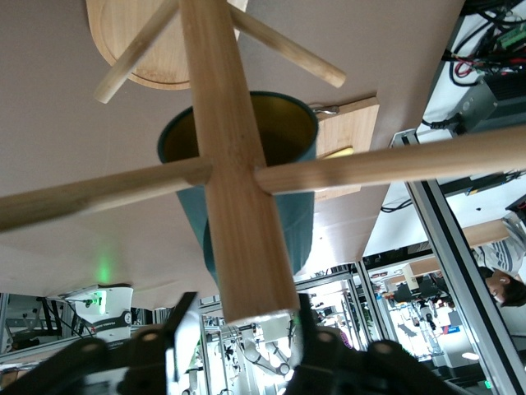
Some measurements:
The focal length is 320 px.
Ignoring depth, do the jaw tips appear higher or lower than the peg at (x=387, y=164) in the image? The jaw tips are lower in the image.
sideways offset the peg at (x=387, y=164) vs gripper 4.2 cm to the right, more or less.
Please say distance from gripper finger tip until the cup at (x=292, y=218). The fingertips are 6.0 cm from the cup at (x=292, y=218).
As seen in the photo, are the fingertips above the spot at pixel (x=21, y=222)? No.
